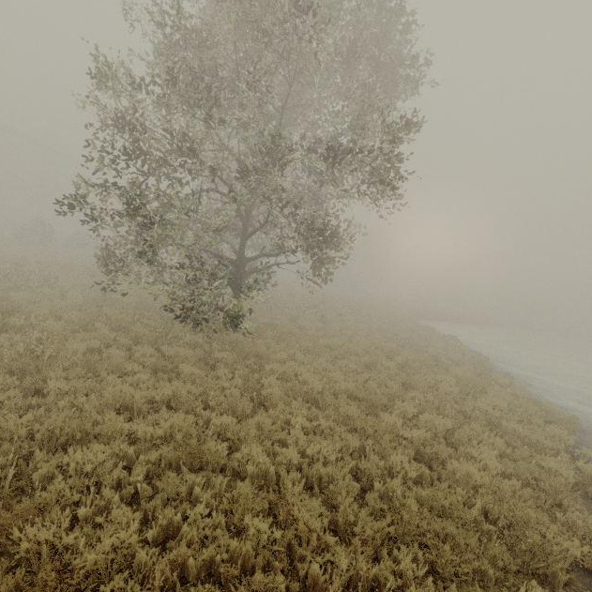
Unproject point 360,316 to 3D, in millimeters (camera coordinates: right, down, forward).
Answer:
(5593, 1821, 25952)

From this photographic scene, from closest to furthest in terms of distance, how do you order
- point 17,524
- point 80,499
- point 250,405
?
point 17,524 → point 80,499 → point 250,405

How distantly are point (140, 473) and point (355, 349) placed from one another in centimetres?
1136

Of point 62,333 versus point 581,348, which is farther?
point 581,348

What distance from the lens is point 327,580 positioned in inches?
141

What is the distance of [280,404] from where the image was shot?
740cm

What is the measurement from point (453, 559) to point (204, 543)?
3.40 m

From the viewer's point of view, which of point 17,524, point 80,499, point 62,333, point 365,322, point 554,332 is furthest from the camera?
point 554,332

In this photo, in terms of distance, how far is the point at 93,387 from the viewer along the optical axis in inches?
264

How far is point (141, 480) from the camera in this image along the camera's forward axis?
15.1ft

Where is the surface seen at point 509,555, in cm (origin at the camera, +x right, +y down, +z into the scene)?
(318, 387, 448)

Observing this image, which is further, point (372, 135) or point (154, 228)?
point (372, 135)

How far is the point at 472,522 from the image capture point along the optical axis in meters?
5.11

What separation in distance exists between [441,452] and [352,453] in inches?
79.2

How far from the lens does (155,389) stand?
7.25m

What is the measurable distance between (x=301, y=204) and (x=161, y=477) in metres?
7.32

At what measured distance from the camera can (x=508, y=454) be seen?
750cm

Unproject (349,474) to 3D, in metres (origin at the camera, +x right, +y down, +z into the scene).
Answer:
(0.98, 3.26, 5.49)

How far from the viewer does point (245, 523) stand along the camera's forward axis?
395 centimetres

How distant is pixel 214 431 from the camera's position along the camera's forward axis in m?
6.14

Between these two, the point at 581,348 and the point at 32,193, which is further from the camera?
the point at 32,193
